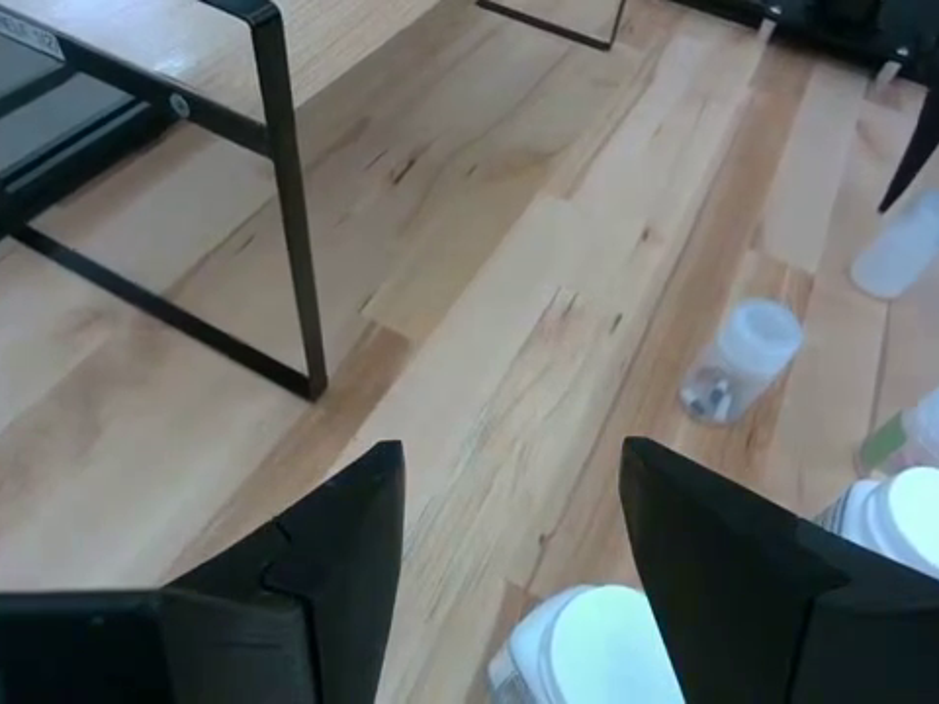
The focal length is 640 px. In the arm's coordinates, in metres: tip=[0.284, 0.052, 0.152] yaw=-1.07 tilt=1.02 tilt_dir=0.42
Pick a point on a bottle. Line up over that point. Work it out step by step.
Bottle: pixel (758, 339)
Spot straight below the gripper: (427, 677)
Gap right in the picture ≈ 0.134 m
Gap up in the picture ≈ 0.125 m
Picture right, in the arm's axes = (cos(yaw), sin(yaw)) = (cos(-1.07), sin(-1.07)) = (0.480, -0.877)
Picture up, in the arm's axes = (-sin(yaw), cos(yaw)) = (0.877, 0.480)
Move = gap right × picture right + gap up × picture up = 0.134 × (0.480, -0.877) + 0.125 × (0.877, 0.480) = (0.174, -0.058) m
New position = tip + move = (0.284, 0.052) + (0.174, -0.058) = (0.458, -0.006) m
Length of the move = √(0.174² + (-0.058)²) = 0.183 m
Lined up before moving (within 0.02 m)? 0.183 ≥ 0.02, so no
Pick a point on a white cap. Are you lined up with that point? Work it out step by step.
White cap: pixel (938, 525)
Spot straight below the gripper: (427, 677)
Gap right in the picture ≈ 0.157 m
Gap up in the picture ≈ 0.031 m
Picture right, in the arm's axes = (cos(yaw), sin(yaw)) = (cos(-1.07), sin(-1.07)) = (0.480, -0.877)
Picture up, in the arm's axes = (-sin(yaw), cos(yaw)) = (0.877, 0.480)
Move = gap right × picture right + gap up × picture up = 0.157 × (0.480, -0.877) + 0.031 × (0.877, 0.480) = (0.103, -0.123) m
New position = tip + move = (0.284, 0.052) + (0.103, -0.123) = (0.387, -0.071) m
Length of the move = √(0.103² + (-0.123)²) = 0.160 m
Lined up (within 0.02 m)? 0.160 ≥ 0.02, so no
